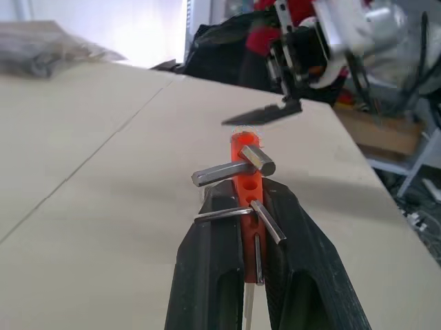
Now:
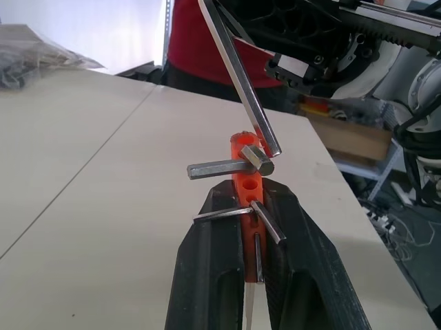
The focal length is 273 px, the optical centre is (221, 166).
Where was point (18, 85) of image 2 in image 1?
[46, 74]
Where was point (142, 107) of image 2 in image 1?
[161, 94]
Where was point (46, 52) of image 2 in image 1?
[71, 44]
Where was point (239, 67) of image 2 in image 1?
moved
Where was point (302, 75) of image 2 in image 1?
moved
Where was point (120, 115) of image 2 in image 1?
[140, 101]
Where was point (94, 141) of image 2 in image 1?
[114, 123]
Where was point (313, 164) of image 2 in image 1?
[334, 148]
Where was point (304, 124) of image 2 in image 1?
[326, 111]
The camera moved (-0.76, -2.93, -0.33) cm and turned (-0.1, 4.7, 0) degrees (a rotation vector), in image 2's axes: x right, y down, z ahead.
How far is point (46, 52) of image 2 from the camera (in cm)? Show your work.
Match in image 1: (71, 44)
Lens distortion: small
Without the rotation = (71, 44) rotated by (0.1, -4.7, 0) degrees = (40, 37)
Disparity in y = 37 − 52 = -15 px
Pixels from centre = 37 − 166 = -129 px
Depth = (focal length × move down − pixels from centre × move ahead) / disparity = (273 × (-2.93) − (-129) × (-0.33)) / (-15) = (-799.89 − 42.57) / (-15) = -842.46 / (-15) = 56.2 cm
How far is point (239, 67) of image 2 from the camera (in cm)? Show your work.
Match in image 1: it moved, so can't triangulate
Depth ≈ 8.4 cm
